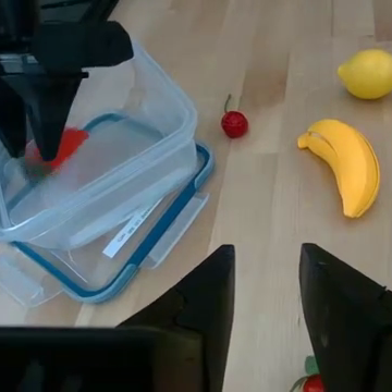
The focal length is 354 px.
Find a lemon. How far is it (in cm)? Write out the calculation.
Pixel: (373, 74)
Edges: (360, 52), (385, 94)
Size in pixels = √((385 − 360)² + (94 − 52)²) = 49 px
Actual size ≈ 4.5 cm
Distance from the camera = focal length × actual size / size in pixels = 354 × 4.5 / 49 = 32.5 cm
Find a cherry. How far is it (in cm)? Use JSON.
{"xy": [233, 123], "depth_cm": 33.4}
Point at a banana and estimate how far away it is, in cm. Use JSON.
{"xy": [348, 164], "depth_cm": 26.7}
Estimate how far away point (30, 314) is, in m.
0.276
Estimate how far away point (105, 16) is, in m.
0.537
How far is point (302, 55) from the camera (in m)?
0.396
